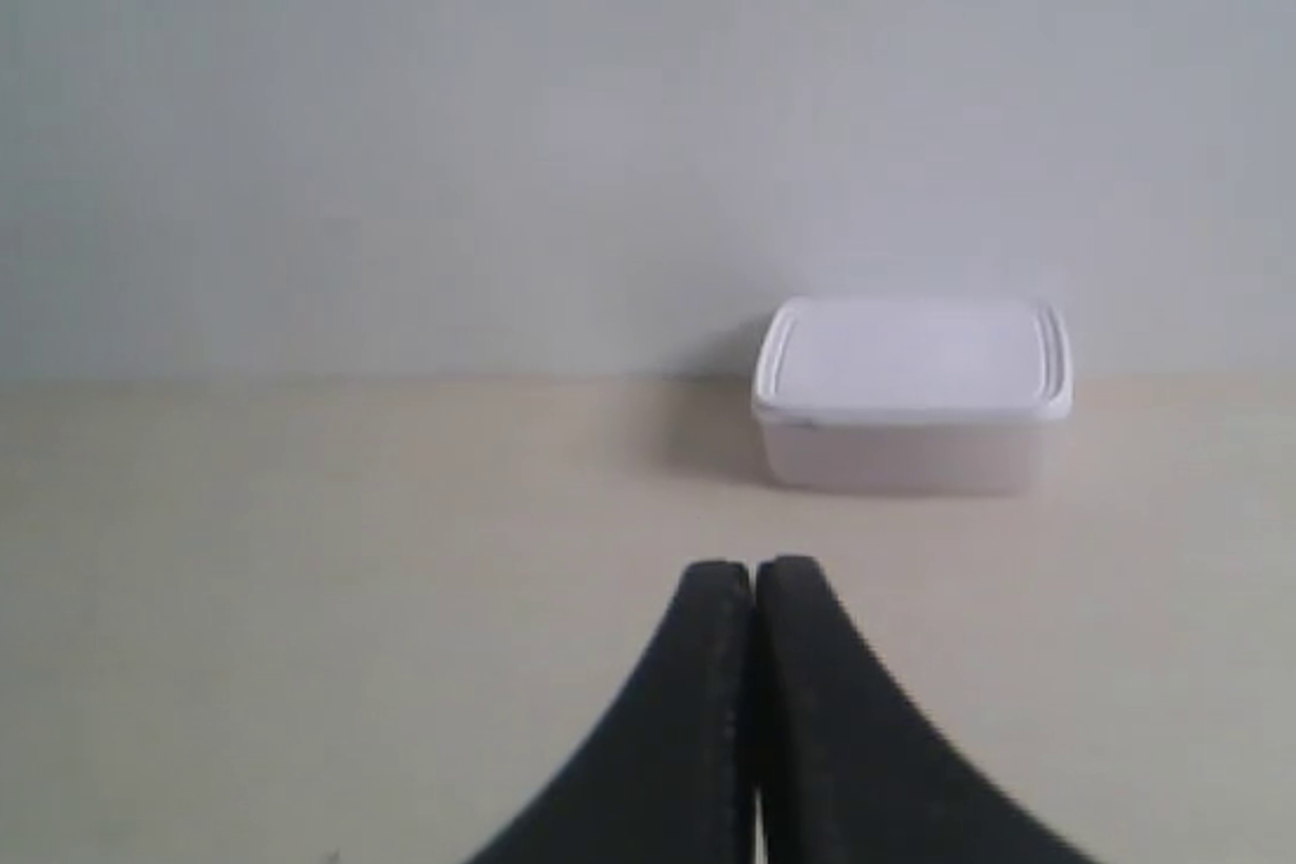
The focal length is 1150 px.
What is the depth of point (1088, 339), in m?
0.784
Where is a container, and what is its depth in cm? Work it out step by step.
Pixel: (914, 400)
Edge pixels: (752, 395), (1071, 395)
Size in pixels = 1071 - 752 = 319 px
Real size: about 18.5 cm
Depth = focal length * real size / size in pixels = 1150 * 18.5 / 319 = 66.7 cm
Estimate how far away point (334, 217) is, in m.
0.820
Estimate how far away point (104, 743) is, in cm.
60.3
